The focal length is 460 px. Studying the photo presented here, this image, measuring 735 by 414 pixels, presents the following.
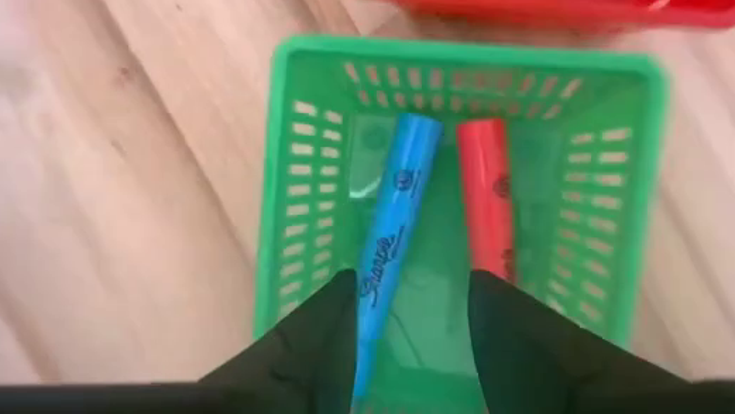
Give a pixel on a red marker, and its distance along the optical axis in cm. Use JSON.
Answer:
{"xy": [486, 195], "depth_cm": 17.0}

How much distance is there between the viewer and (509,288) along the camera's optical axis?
0.09 meters

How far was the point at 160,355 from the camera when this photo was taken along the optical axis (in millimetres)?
223

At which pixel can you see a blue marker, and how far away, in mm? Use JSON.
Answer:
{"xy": [390, 231], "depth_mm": 178}

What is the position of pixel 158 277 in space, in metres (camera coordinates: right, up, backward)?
(-0.100, -0.034, -0.219)

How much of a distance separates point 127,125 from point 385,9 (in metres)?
0.13

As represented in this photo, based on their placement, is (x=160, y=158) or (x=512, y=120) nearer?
(x=512, y=120)

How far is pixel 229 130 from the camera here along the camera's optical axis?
20.6 centimetres

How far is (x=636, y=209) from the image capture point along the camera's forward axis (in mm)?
127

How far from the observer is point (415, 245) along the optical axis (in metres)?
0.19

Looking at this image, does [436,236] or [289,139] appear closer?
[289,139]

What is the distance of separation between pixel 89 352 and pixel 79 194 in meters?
0.08

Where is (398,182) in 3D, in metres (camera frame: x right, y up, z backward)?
(0.012, 0.009, -0.175)

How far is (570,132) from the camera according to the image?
17.4 centimetres

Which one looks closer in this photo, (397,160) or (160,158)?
(397,160)

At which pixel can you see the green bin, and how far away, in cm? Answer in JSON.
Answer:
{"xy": [308, 182], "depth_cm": 16.5}

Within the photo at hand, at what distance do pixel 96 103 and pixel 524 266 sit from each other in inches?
8.22

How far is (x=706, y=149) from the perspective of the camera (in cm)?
17.1

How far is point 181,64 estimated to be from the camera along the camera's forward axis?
208 mm

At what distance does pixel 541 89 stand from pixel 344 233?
0.10m
